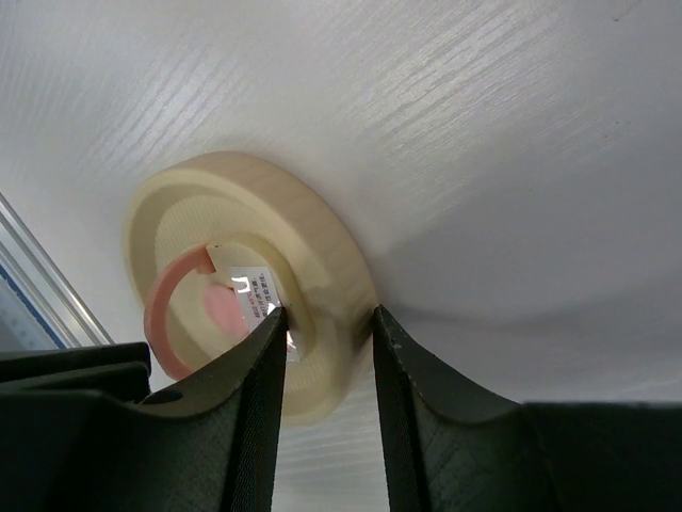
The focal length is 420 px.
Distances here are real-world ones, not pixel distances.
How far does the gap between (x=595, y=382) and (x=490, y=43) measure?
0.099m

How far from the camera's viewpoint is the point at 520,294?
4.79 inches

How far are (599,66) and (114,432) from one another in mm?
110

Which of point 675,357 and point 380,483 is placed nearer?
point 675,357

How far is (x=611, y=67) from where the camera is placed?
8.9 centimetres

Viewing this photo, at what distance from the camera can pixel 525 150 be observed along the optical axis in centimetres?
10.4

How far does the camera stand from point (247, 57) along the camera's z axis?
131 mm

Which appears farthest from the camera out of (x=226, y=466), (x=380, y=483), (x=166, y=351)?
(x=380, y=483)

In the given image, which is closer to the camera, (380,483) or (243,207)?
(243,207)

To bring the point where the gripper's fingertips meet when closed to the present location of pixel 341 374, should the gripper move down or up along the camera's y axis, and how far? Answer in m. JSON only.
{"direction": "down", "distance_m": 0.021}

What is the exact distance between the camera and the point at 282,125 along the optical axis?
0.135 meters

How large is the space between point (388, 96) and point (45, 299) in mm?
297

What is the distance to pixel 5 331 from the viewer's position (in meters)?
0.355

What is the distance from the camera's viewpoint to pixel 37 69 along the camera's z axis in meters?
0.184

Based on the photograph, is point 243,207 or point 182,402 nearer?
point 182,402

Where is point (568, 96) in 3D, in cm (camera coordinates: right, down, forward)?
(5.2, -3.8, 9.5)

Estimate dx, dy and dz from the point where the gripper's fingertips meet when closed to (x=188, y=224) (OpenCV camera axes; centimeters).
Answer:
(-5.6, -3.4, 1.4)

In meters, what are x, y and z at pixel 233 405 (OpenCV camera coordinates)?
(-0.018, 0.024, 0.070)

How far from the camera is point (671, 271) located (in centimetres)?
10.0

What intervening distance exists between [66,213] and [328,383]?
0.588ft

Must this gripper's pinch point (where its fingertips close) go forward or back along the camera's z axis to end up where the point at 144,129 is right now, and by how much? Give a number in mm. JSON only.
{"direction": "forward", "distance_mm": 19}

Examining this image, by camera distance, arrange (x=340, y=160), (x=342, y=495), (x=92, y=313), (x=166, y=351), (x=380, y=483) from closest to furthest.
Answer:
(x=340, y=160) → (x=166, y=351) → (x=380, y=483) → (x=342, y=495) → (x=92, y=313)

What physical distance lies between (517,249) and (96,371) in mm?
123

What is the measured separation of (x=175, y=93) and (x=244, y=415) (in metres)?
0.126

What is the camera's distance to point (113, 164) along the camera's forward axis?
7.40 inches

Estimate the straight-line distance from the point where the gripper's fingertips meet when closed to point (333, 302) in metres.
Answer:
0.016

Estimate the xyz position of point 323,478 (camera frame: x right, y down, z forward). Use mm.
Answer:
(-9, 115, 219)
